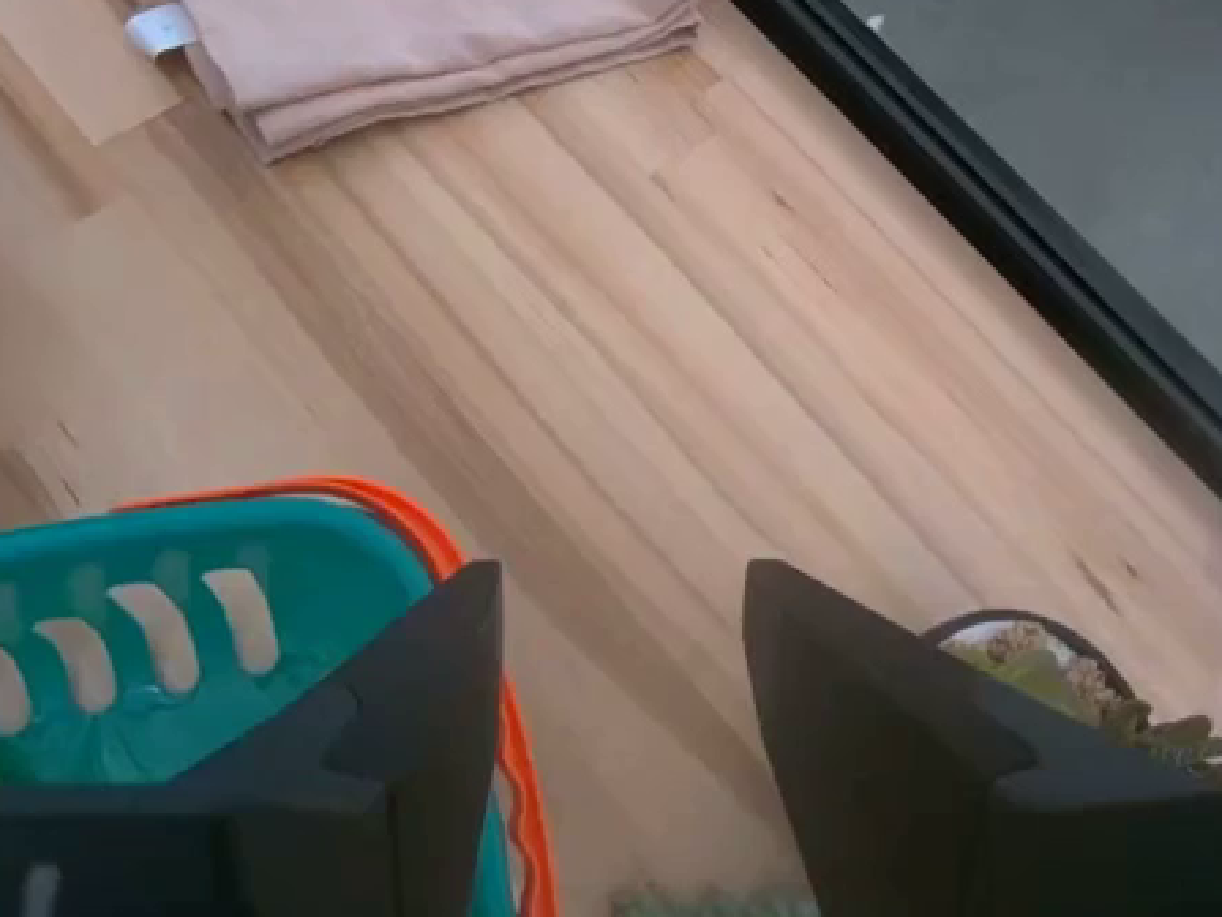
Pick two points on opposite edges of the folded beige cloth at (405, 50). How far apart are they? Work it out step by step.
True size ≈ 21.7 cm
Endpoints: (189, 50), (672, 50)
Size in the image = 672 - 189 = 483 px
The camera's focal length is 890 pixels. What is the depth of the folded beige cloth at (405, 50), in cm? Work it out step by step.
Depth = focal length × true size / size in the image = 890 × 21.7 / 483 = 40.0 cm
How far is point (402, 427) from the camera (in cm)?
33.9
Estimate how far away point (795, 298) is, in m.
0.391
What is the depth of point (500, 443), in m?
0.344
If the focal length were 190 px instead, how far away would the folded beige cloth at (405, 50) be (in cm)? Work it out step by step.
Depth = focal length × true size / size in the image = 190 × 21.7 / 483 = 8.5 cm
